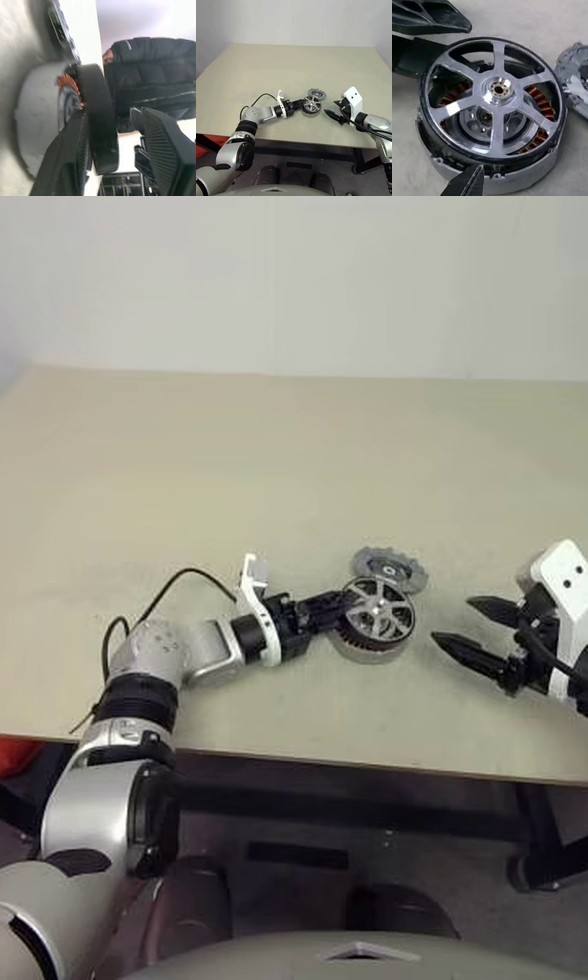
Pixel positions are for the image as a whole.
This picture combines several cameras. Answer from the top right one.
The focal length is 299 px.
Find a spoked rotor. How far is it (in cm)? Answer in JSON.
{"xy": [493, 106], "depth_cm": 16.1}
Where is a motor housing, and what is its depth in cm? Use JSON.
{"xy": [515, 171], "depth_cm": 15.7}
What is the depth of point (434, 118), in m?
0.150
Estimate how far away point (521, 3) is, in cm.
29.2
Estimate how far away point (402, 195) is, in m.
0.174
